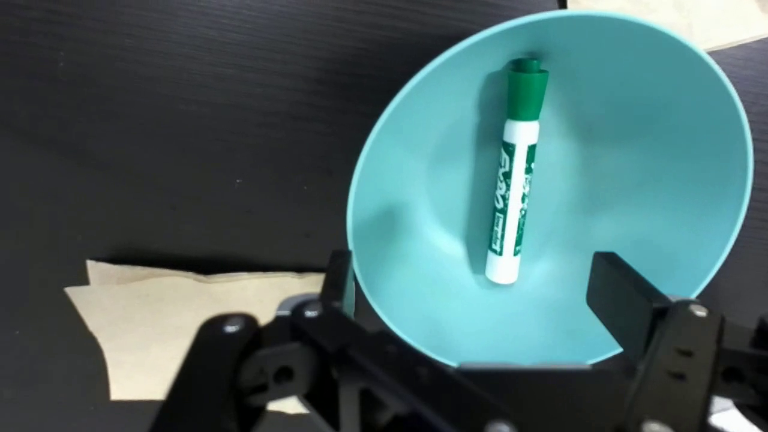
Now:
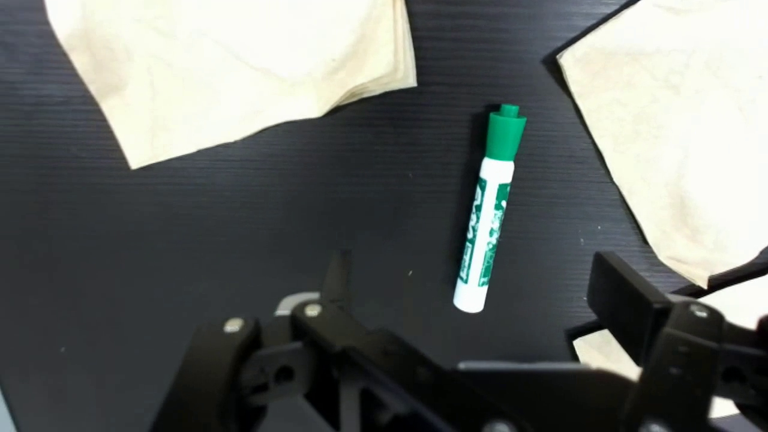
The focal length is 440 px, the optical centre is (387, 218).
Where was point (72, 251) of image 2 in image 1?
out of view
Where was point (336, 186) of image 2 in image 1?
out of view
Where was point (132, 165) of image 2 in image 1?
out of view
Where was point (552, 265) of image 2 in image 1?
out of view
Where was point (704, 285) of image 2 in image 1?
out of view
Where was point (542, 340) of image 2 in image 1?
out of view
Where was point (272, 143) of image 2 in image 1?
out of view
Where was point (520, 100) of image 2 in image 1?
out of view
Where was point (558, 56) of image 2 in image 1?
out of view
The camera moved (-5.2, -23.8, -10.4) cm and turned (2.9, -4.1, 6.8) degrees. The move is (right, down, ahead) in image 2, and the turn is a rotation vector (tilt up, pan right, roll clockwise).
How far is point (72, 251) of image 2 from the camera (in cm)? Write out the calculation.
Match in image 1: out of view, so can't triangulate
Depth by eye: about 25.5 cm
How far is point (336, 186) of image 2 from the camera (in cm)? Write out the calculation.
Match in image 1: out of view, so can't triangulate
Depth by eye: about 24.3 cm
